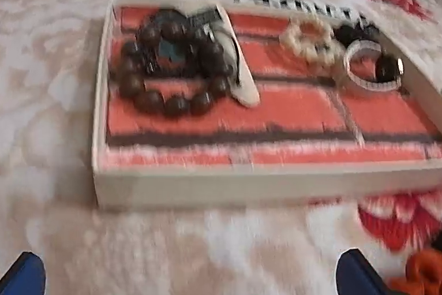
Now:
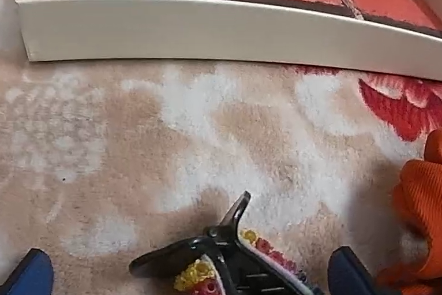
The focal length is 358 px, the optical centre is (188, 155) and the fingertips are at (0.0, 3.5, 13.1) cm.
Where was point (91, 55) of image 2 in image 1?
[150, 205]
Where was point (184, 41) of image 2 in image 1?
[223, 195]
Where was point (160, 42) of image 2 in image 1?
[205, 196]
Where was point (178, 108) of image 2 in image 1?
[221, 249]
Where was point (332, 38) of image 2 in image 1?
[336, 181]
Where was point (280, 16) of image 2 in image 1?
[298, 175]
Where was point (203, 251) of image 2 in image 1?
out of view
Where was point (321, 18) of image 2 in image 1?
[327, 171]
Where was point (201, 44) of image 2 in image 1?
[235, 196]
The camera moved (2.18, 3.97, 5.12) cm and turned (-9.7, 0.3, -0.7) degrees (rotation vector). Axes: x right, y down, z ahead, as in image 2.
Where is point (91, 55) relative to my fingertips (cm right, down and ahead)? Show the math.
Match in image 1: (150, 205)
Lens distortion: small
Without the rotation = (150, 205) rotated by (9.7, -0.3, 0.7) degrees = (148, 144)
Disparity in y = 144 - 55 = 89 px
Pixels from centre = 144 - 155 = -11 px
Depth = (focal length * move down - pixels from centre * move ahead) / disparity = (358 * 3.97 - (-11) * 5.12) / 89 = (1421.26 - (-56.32)) / 89 = 1477.58 / 89 = 16.6 cm
Right of the camera ≈ -4.8 cm
Down from the camera ≈ -4.9 cm
From the fingertips = (right, down, depth) - fingertips = (-4.8, -4.9, 16.6) - (0.0, 3.5, 13.1) = (-4.8, -8.4, 3.5) cm
Between the fingers? no
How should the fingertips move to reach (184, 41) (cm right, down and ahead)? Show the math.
Match in image 1: (223, 195)
Lens distortion: small
Without the rotation = (223, 195) rotated by (9.7, -0.3, 0.7) degrees = (221, 135)
Disparity in y = 135 - 41 = 94 px
Pixels from centre = 135 - 155 = -20 px
Depth = (focal length * move down - pixels from centre * move ahead) / disparity = (358 * 3.97 - (-20) * 5.12) / 94 = (1421.26 - (-102.4)) / 94 = 1523.66 / 94 = 16.2 cm
Right of the camera = (x - centre x) * depth / focal length = (184 - 188) * 16.2 / 358 = -0.2 cm
Down from the camera = (y - centre y) * depth / focal length = (41 - 155) * 16.2 / 358 = -5.2 cm
From the fingertips = (right, down, depth) - fingertips = (-0.2, -5.2, 16.2) - (0.0, 3.5, 13.1) = (-0.2, -8.7, 3.1) cm
Between the fingers? no
